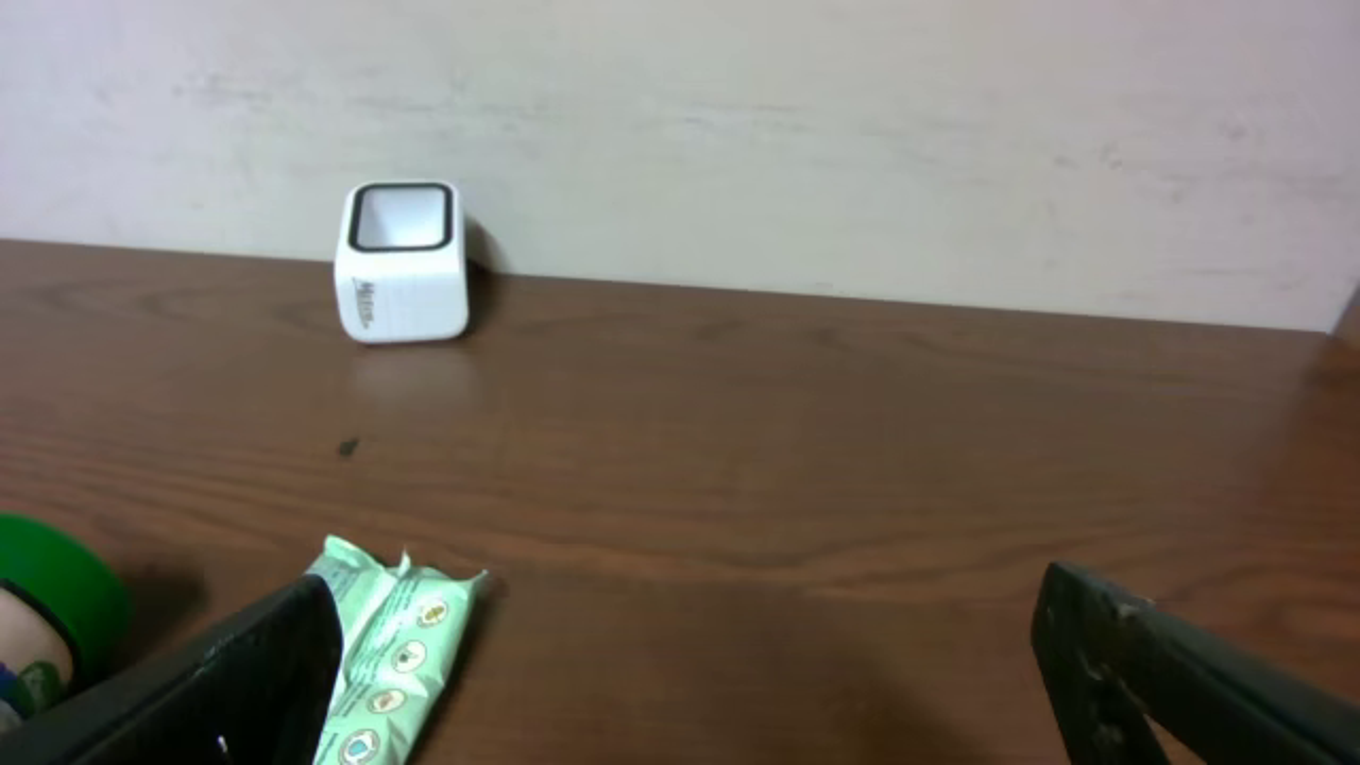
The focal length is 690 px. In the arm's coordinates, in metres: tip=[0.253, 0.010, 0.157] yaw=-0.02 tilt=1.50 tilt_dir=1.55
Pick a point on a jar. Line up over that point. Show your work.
Jar: at (64, 596)
Going straight down, the gripper lands: below the picture
Gap right in the picture ≈ -0.210 m
Gap up in the picture ≈ 0.104 m
Picture right, in the arm's axes = (cos(yaw), sin(yaw)) = (cos(-0.02), sin(-0.02)) = (1.000, -0.020)
Picture up, in the arm's axes = (-sin(yaw), cos(yaw)) = (0.020, 1.000)
Move = gap right × picture right + gap up × picture up = -0.210 × (1.000, -0.020) + 0.104 × (0.020, 1.000) = (-0.208, 0.108) m
Goal = tip + move = (0.253, 0.010) + (-0.208, 0.108) = (0.045, 0.118) m
Distance to move = √((-0.208)² + 0.108²) = 0.234 m
Already lined up (within 0.02 m)? 0.234 ≥ 0.02, so no
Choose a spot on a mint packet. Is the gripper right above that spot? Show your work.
Mint packet: at (404, 606)
Going straight down, the gripper lands: below the picture
Gap right in the picture ≈ -0.102 m
Gap up in the picture ≈ 0.124 m
Picture right, in the arm's axes = (cos(yaw), sin(yaw)) = (cos(-0.02), sin(-0.02)) = (1.000, -0.020)
Picture up, in the arm's axes = (-sin(yaw), cos(yaw)) = (0.020, 1.000)
Move = gap right × picture right + gap up × picture up = -0.102 × (1.000, -0.020) + 0.124 × (0.020, 1.000) = (-0.100, 0.126) m
Goal = tip + move = (0.253, 0.010) + (-0.100, 0.126) = (0.153, 0.136) m
Distance to move = √((-0.100)² + 0.126²) = 0.161 m
Lined up (within 0.02 m)? 0.161 ≥ 0.02, so no
